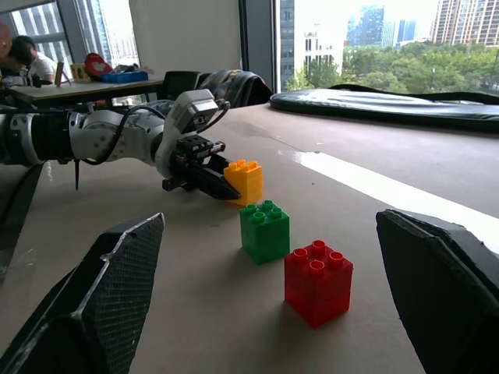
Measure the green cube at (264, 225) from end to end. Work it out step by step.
Real size ~ 4.8 cm
Endpoints: (263, 202), (267, 261)
Size in the image = sqrt((267 - 263)**2 + (261 - 202)**2) = 59 px
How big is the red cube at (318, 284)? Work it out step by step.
Real size ~ 5.2 cm
Endpoints: (318, 240), (318, 326)
Size in the image = 326 - 240 = 86 px
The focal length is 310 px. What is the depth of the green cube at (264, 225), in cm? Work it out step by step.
Distance = focal length * real size / size in the image = 310 * 4.8 / 59 = 25.2 cm
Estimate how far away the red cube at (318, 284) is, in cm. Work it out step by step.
Distance = focal length * real size / size in the image = 310 * 5.2 / 86 = 18.7 cm
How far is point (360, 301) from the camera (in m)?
0.202
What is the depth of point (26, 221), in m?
0.336
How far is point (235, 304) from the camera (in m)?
0.210
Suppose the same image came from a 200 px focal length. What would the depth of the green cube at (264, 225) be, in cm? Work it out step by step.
Distance = focal length * real size / size in the image = 200 * 4.8 / 59 = 16.3 cm
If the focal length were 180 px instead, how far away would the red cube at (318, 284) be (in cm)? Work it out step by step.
Distance = focal length * real size / size in the image = 180 * 5.2 / 86 = 10.9 cm
